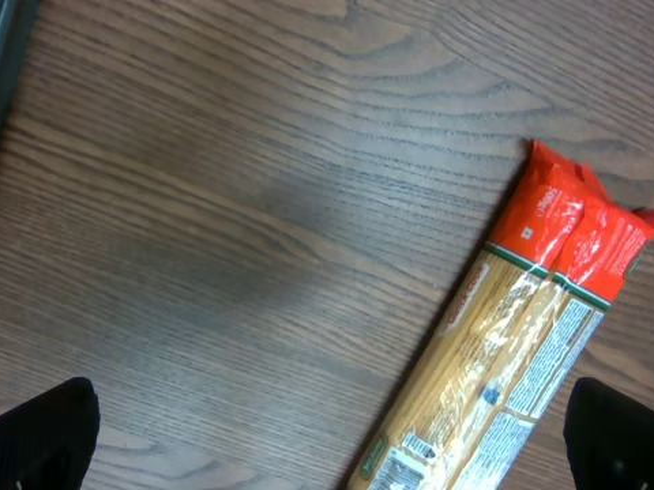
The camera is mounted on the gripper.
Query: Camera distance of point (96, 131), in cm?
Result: 23.9 centimetres
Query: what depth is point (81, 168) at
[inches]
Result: 9.5 inches
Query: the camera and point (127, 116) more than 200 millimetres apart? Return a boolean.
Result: True
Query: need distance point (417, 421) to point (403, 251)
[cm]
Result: 10.2 centimetres
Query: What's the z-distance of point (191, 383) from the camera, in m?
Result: 0.272 metres
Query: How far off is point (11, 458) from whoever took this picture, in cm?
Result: 6.9 centimetres
